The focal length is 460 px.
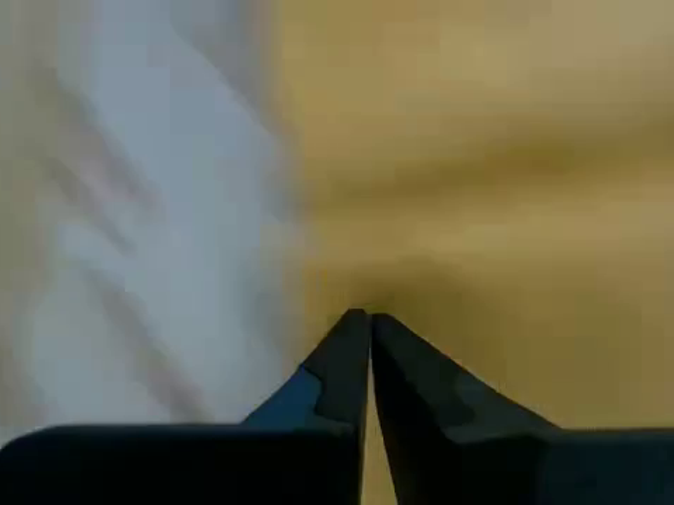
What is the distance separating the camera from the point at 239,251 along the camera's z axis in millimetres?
131

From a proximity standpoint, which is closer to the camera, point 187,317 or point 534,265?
point 534,265

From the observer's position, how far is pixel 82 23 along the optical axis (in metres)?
0.158

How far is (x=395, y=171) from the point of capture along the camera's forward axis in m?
0.112

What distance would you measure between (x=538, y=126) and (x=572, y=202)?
1.8 centimetres

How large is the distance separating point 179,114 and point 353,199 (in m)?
0.064

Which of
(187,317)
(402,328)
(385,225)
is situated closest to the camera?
(402,328)

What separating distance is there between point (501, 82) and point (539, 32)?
0.012 metres

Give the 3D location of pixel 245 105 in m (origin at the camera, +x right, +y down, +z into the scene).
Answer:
(-0.026, -0.042, 0.129)

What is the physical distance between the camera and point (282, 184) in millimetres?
124

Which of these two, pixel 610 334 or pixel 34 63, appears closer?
pixel 610 334

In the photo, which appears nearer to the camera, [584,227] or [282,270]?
[584,227]

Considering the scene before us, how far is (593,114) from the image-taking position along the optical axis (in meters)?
0.095

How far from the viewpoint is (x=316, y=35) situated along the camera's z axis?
0.119 m

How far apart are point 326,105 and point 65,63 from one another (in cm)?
11.2

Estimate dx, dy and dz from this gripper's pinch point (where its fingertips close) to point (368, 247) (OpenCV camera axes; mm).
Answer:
(0, -20, 6)

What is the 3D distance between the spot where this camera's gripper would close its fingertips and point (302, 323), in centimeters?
2.2

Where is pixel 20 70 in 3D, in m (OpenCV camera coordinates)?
(-0.127, -0.073, 0.178)

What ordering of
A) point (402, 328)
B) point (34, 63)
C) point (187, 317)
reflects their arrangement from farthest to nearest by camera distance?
1. point (34, 63)
2. point (187, 317)
3. point (402, 328)

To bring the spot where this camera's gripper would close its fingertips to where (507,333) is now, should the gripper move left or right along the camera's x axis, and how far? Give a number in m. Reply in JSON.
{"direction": "right", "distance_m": 0.030}

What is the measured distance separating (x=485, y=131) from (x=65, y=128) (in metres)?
0.144

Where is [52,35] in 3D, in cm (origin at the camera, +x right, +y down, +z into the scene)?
(-10.6, -8.1, 16.6)

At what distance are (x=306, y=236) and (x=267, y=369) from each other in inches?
1.57

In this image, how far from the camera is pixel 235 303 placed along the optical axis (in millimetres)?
134

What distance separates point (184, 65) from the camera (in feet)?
0.451

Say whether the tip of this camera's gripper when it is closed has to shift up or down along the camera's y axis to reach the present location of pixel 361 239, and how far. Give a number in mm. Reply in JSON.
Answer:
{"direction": "up", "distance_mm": 22}

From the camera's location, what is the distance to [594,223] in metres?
0.096
